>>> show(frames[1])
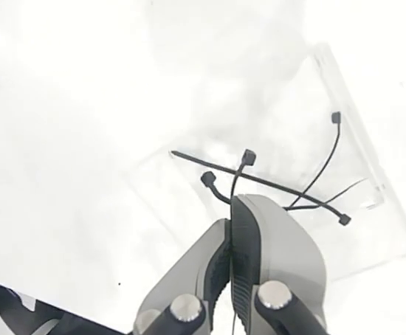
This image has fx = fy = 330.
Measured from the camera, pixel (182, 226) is 19.5 centimeters away.
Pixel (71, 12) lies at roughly 16.6 centimeters from the camera.
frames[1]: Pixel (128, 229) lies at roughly 20.4 centimeters from the camera.
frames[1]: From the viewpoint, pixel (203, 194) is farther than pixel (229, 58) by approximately 2.7 centimeters.
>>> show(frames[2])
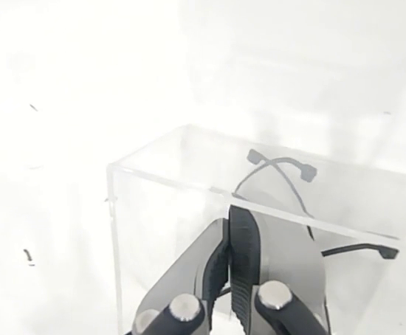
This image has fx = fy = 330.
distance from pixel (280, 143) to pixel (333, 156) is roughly 1.8 centimeters
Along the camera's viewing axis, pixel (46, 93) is 14.3 centimeters out.
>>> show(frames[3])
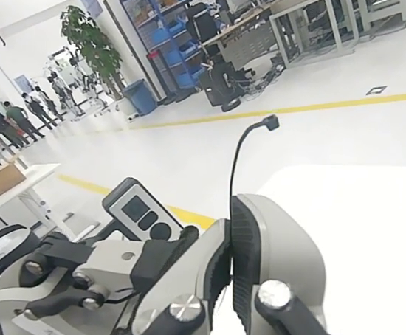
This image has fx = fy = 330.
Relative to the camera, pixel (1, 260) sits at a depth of 252.9 centimeters.
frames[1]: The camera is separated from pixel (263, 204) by 11.9 centimeters.
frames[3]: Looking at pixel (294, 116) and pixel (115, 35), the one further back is pixel (115, 35).
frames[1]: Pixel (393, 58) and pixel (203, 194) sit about 10.9 centimeters from each other.
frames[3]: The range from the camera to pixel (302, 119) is 276.1 centimeters.
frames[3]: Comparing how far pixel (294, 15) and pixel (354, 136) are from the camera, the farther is pixel (294, 15).
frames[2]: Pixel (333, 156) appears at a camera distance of 10.8 centimeters.
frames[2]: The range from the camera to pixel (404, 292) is 11.4 centimeters.
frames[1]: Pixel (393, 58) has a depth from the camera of 14.1 centimeters.
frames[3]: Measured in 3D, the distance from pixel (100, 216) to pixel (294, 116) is 193.5 centimeters.
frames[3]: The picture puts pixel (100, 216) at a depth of 300.2 centimeters.
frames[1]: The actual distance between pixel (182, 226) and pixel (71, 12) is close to 11.8 centimeters.
